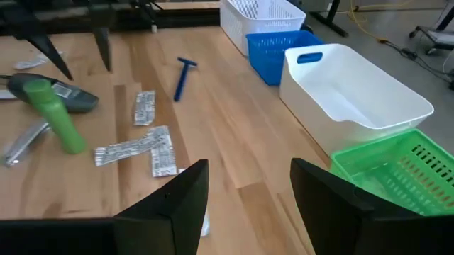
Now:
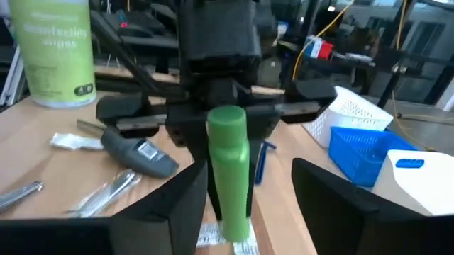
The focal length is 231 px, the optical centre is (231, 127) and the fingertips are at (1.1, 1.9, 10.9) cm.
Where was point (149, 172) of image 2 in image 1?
[69, 110]
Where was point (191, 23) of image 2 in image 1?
out of view
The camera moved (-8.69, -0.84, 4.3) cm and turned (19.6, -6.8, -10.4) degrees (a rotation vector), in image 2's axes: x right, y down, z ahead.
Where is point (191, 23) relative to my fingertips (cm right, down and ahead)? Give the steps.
Same point in image 1: out of view, so can't triangulate
Depth ≈ 13.2 cm
Right of the camera = (x - centre x) * depth / focal length = (191 - 231) * 13.2 / 231 = -2.3 cm
Down from the camera = (y - centre y) * depth / focal length = (23 - 127) * 13.2 / 231 = -5.9 cm
From the fingertips = (right, down, depth) - fingertips = (-2.3, -5.9, 13.2) - (1.1, 1.9, 10.9) = (-3.4, -7.8, 2.3) cm
Between the fingers? no
